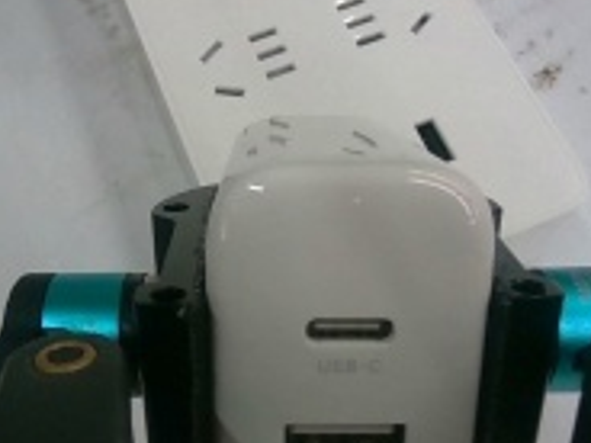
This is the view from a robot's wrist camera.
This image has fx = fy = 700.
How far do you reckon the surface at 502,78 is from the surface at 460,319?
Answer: Roughly 11.1 cm
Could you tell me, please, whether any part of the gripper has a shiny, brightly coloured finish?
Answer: Yes, shiny teal parts
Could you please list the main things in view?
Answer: Charger, gripper, white slotted object, pale surface
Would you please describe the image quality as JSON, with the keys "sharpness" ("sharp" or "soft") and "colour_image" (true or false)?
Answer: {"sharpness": "soft", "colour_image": true}
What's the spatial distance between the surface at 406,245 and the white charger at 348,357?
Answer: Roughly 1.6 cm
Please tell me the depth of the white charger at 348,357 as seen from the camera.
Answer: Roughly 8.6 cm
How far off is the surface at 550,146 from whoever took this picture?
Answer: Roughly 17.2 cm
